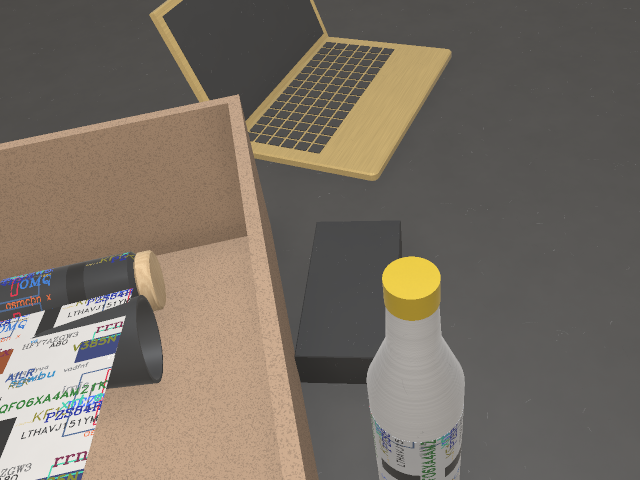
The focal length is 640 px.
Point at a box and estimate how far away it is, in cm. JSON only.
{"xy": [345, 300], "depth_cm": 57.8}
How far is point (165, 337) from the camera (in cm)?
62.1
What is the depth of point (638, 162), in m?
0.722
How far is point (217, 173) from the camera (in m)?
0.647
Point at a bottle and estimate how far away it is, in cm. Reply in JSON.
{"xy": [415, 380], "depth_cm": 36.3}
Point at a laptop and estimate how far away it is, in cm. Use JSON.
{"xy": [301, 80], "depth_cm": 91.9}
